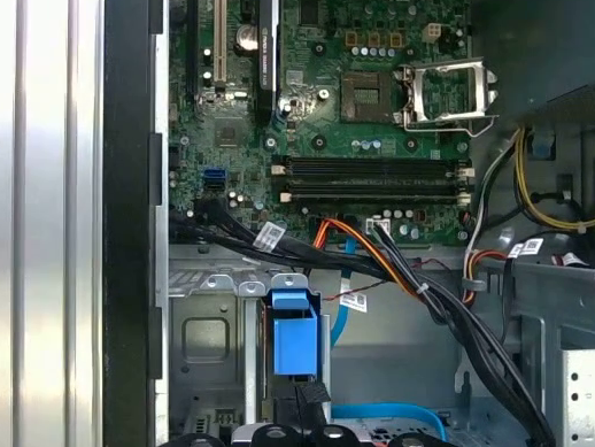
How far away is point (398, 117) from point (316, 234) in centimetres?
12.5

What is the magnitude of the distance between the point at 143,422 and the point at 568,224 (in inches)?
12.57

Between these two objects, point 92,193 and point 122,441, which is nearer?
point 122,441

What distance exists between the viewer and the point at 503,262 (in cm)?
32.9

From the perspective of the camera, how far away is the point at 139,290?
0.189 metres

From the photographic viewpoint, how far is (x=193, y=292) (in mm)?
208

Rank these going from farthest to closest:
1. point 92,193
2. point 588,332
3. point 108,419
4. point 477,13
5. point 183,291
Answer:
point 477,13 → point 92,193 → point 588,332 → point 183,291 → point 108,419

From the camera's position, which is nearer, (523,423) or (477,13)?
(523,423)

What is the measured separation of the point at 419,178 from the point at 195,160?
6.95 inches

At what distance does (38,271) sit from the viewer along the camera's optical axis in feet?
1.126

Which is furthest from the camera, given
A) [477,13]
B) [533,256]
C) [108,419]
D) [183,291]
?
[477,13]

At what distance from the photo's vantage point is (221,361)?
362mm

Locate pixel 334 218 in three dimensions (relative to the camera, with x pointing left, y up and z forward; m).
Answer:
(-0.028, 0.004, 0.355)

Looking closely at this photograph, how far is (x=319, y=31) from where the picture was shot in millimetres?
366

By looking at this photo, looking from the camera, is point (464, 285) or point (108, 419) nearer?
point (108, 419)

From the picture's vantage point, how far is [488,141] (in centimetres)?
39.5

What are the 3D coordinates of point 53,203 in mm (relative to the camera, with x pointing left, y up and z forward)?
(193, 16, 347)

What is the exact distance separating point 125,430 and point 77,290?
194 millimetres

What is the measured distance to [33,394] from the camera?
0.339 metres

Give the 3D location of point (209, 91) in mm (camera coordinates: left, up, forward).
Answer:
(68, 102, 350)

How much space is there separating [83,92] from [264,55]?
0.164 m

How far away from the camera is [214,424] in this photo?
0.330 meters

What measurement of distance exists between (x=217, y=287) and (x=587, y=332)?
0.670 feet
